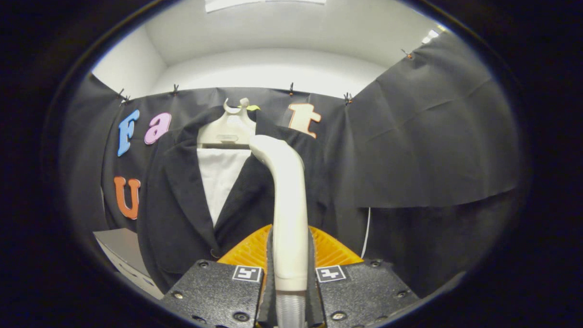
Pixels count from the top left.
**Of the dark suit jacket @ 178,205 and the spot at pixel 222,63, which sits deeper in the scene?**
The spot at pixel 222,63

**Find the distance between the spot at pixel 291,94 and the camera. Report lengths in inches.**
35.7 inches

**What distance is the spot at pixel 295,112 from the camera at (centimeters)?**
85.6 centimeters

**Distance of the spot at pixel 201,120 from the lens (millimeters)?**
291 millimeters

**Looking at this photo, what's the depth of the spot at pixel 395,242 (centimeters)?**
51.1 centimeters

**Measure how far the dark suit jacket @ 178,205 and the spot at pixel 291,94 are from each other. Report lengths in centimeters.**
94.1 centimeters

